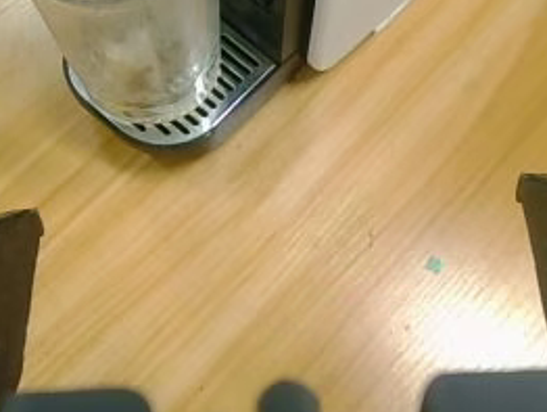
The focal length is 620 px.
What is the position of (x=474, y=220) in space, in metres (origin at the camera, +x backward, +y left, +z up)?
(-0.300, -0.097, -0.007)

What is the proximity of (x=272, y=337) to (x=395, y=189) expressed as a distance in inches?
3.74

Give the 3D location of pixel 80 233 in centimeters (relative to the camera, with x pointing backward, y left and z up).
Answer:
(-28.7, 9.0, -1.3)

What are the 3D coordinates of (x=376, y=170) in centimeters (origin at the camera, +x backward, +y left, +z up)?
(-30.7, -5.1, 1.7)

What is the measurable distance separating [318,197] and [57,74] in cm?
14.5

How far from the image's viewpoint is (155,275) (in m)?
0.281

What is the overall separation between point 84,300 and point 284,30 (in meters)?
0.148

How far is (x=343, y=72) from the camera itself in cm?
32.8

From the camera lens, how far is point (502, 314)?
0.927ft

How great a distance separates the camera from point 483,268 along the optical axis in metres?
0.291

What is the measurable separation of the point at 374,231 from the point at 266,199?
5.4cm

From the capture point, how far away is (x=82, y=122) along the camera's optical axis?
0.308m

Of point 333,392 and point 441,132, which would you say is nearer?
point 333,392

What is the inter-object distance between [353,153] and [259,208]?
55 millimetres

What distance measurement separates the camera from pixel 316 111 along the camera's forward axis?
12.50 inches

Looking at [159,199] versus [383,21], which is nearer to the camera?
[159,199]

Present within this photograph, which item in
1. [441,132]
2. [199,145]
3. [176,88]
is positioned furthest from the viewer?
[441,132]

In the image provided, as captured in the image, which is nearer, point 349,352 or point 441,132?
point 349,352

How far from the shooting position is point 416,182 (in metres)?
0.306

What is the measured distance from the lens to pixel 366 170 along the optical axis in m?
0.307

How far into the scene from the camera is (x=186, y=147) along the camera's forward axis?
28.5 cm

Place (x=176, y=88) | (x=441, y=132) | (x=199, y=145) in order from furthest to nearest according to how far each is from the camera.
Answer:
(x=441, y=132) > (x=199, y=145) > (x=176, y=88)
